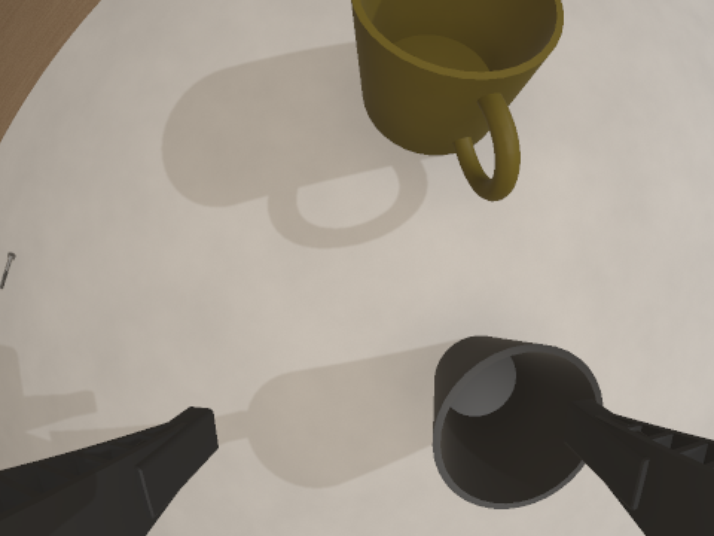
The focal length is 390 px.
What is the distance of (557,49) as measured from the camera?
20.3 cm

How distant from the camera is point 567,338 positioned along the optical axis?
205mm

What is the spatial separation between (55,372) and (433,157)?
12.18 inches

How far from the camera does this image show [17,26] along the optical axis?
4.157 feet

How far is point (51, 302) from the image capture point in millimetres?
228

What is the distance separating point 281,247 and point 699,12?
1.324ft

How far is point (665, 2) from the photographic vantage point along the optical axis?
7.65 inches

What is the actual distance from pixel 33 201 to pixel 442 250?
0.306 metres

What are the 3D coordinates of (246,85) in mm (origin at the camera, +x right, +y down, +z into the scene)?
(-70, -112, 216)

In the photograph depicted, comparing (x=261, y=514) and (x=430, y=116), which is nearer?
(x=430, y=116)

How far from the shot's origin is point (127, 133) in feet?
0.729

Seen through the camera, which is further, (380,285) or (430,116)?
(380,285)

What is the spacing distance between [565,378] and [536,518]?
13.9 centimetres

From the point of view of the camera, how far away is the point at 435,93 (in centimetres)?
13.0

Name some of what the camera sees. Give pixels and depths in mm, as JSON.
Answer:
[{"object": "cup", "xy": [506, 419], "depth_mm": 191}, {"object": "bolt", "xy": [6, 270], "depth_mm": 226}, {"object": "mug", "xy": [449, 97], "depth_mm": 131}]

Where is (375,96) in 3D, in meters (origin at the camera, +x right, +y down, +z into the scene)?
(0.008, -0.079, 0.166)

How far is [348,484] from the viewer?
21.4 centimetres
